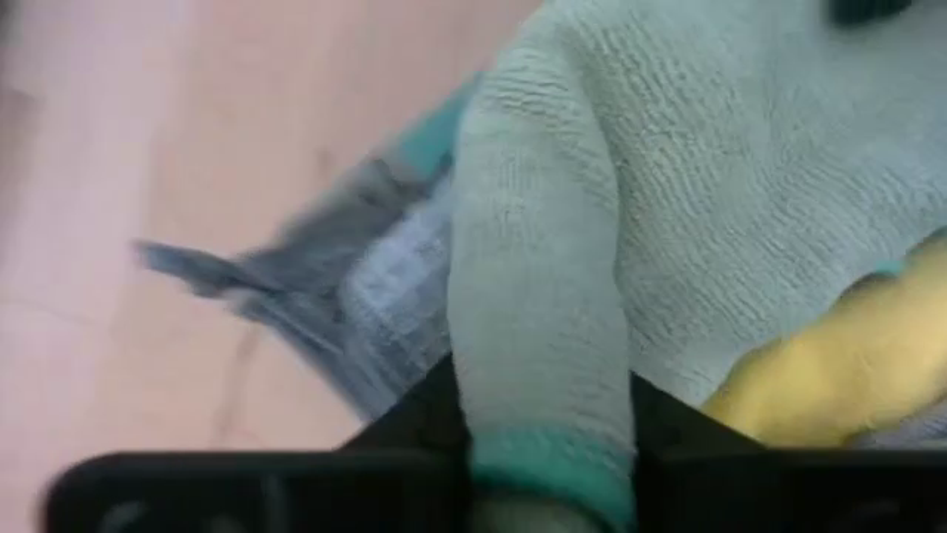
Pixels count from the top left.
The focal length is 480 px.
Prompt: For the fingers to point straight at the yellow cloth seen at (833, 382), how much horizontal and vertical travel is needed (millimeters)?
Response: Shift 82 mm to the right and 14 mm down.

